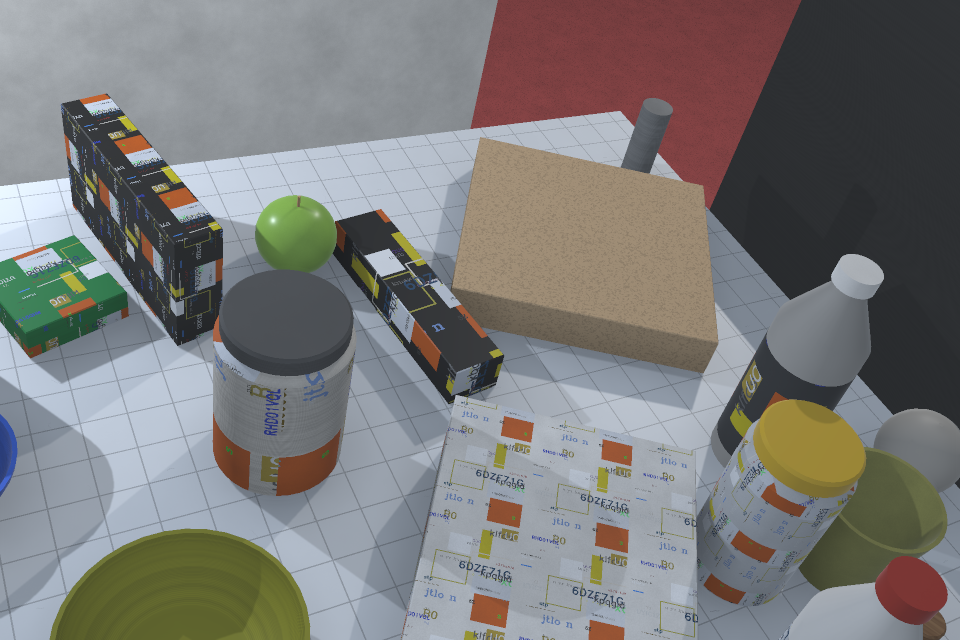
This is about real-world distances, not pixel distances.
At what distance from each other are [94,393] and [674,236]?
0.506 meters

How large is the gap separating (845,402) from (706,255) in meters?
0.173

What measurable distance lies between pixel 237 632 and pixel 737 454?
328mm

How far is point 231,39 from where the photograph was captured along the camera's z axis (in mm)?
1206

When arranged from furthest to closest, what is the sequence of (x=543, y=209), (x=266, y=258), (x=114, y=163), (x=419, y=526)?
1. (x=543, y=209)
2. (x=266, y=258)
3. (x=114, y=163)
4. (x=419, y=526)

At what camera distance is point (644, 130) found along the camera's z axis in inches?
39.13

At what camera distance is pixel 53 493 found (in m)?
0.656

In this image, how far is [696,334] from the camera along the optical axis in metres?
0.824

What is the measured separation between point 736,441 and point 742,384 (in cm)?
4.5

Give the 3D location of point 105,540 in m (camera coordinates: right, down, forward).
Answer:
(-0.237, 0.139, 0.640)

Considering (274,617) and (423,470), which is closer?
(274,617)

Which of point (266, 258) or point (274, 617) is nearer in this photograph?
point (274, 617)

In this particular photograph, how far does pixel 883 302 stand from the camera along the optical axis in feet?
3.671

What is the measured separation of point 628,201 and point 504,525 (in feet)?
1.340

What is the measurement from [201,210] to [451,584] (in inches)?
12.70

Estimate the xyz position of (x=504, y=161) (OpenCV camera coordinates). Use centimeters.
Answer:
(2.3, -14.8, 94.6)

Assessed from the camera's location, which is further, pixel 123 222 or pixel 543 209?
pixel 543 209

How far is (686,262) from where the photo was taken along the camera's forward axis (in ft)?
2.916

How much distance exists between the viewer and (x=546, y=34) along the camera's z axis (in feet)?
10.334

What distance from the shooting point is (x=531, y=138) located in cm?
105.0

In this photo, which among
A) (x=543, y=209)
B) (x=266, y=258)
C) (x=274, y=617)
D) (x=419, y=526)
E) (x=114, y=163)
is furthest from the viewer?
(x=543, y=209)

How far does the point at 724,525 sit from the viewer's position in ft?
2.148

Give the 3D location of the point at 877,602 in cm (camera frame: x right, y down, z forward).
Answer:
(19.5, 13.9, 49.7)
